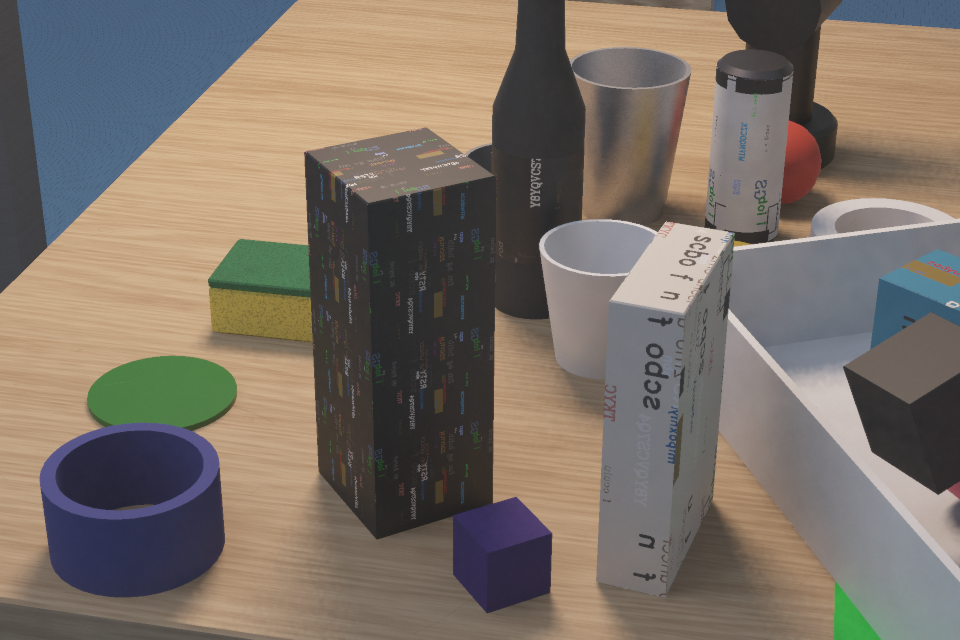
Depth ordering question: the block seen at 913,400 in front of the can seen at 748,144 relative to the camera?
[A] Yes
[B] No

A

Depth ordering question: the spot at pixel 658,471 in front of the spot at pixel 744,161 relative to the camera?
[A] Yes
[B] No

A

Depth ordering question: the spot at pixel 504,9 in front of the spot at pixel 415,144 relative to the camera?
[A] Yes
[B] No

B

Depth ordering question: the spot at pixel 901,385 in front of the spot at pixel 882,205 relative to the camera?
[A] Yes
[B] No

A

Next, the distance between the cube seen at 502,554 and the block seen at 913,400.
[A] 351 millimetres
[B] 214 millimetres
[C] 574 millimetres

B

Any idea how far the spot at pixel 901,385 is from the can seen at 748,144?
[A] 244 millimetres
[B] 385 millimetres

B

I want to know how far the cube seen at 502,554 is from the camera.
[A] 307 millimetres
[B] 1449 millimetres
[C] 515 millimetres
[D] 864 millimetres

D

